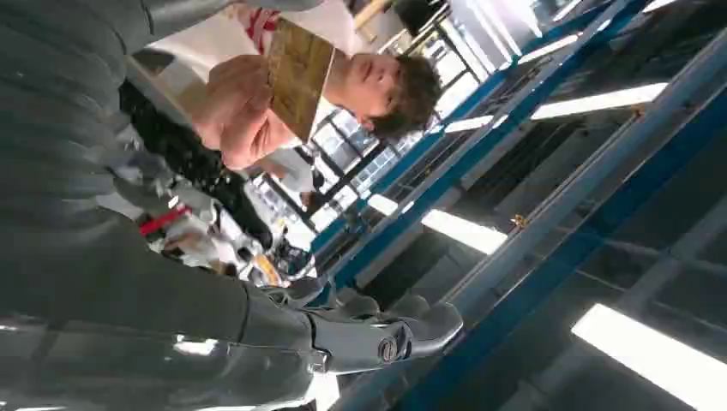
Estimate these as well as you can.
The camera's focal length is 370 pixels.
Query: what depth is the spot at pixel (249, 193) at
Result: about 2.15 m
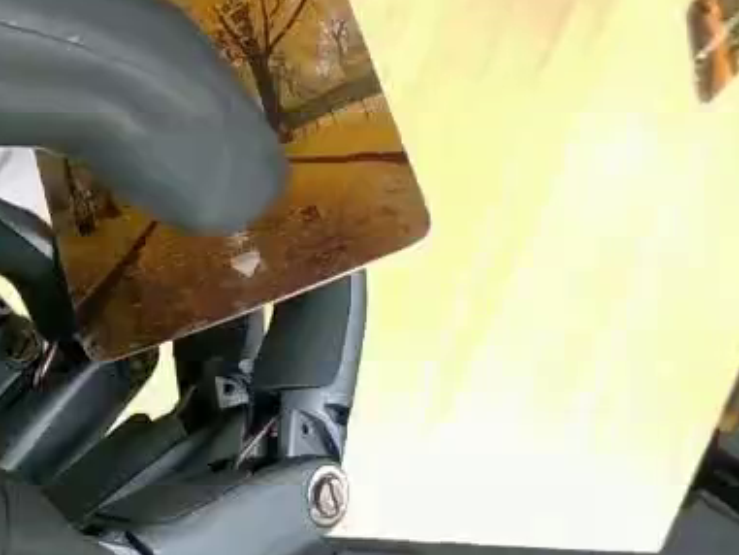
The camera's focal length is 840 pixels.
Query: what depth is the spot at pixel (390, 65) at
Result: about 0.32 m
